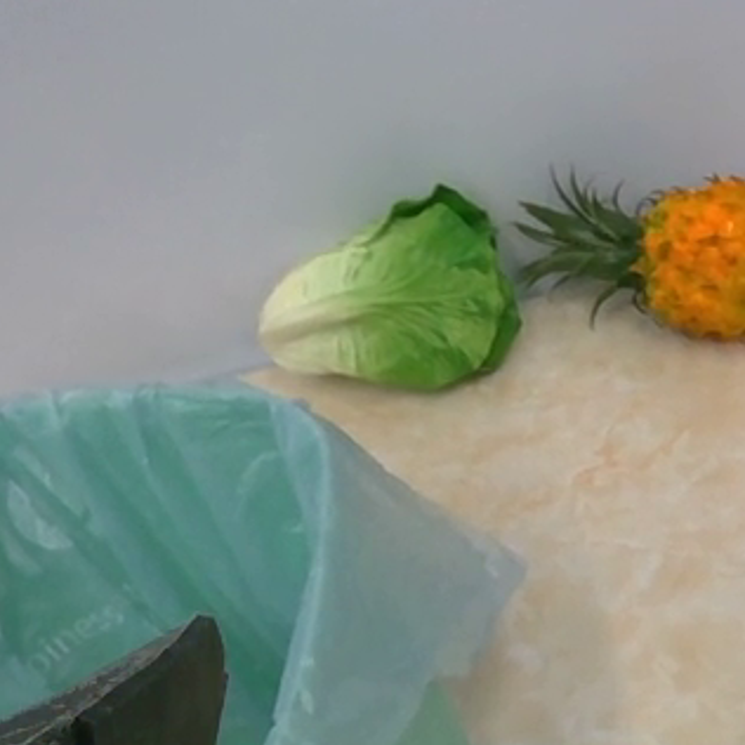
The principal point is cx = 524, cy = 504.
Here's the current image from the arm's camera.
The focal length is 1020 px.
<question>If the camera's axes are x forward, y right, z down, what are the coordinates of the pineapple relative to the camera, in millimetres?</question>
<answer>(616, 111, -153)</answer>
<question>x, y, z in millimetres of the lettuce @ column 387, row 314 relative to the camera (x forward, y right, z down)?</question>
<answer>(674, -90, -125)</answer>
